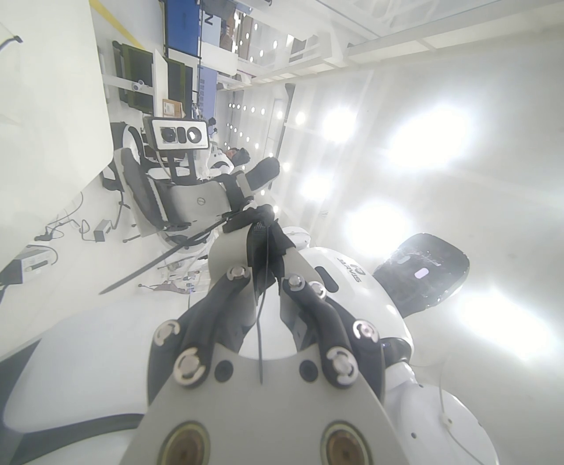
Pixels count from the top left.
what is distance between the surface at (x=145, y=31) and the surface at (x=114, y=20)
Give it in cm. Return JSON.
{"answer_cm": 153}
what is distance between the surface at (x=497, y=191) and the surface at (x=205, y=311)
Give it in cm. Return JSON.
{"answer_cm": 317}
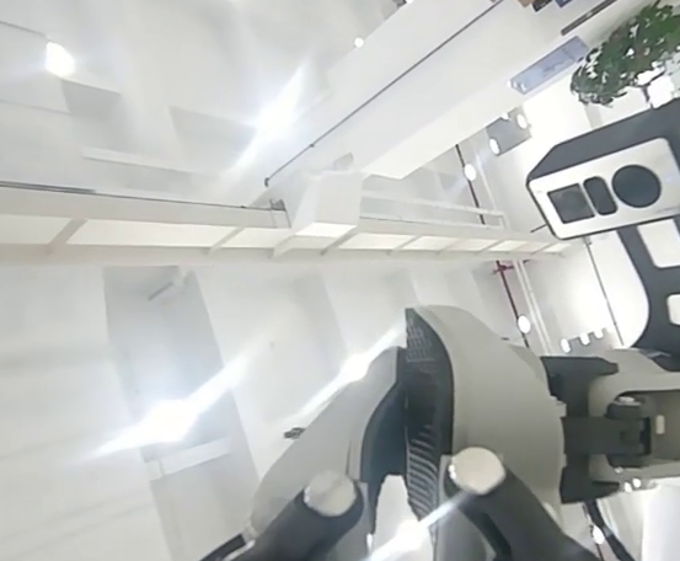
what is distance between the surface at (x=94, y=289) and the surface at (x=551, y=53)
Give it in cm. Return JSON.
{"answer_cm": 471}
what is distance between the surface at (x=110, y=228) and the surface at (x=223, y=471)
Give it in cm. Return JSON.
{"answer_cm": 236}
